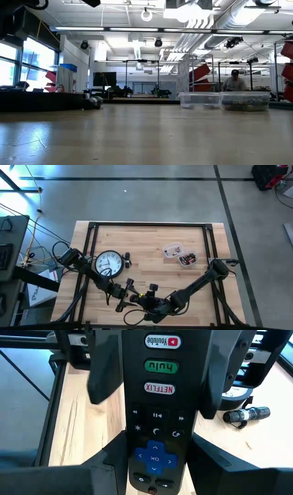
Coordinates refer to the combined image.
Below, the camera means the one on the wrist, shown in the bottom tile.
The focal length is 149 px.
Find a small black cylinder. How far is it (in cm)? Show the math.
Location: (247, 415)
Endpoints: (223, 417), (270, 411)
Apparent span = √((270 - 223)² + (417 - 411)²) = 47 px
True span ≈ 11.0 cm
Distance from the camera = focal length · true span / apparent span = 149 · 11.0 / 47 = 34.9 cm
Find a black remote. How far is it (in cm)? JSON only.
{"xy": [156, 408], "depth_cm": 8.0}
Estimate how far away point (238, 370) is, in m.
0.128
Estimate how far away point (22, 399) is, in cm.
32.8
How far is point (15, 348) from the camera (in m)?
0.377
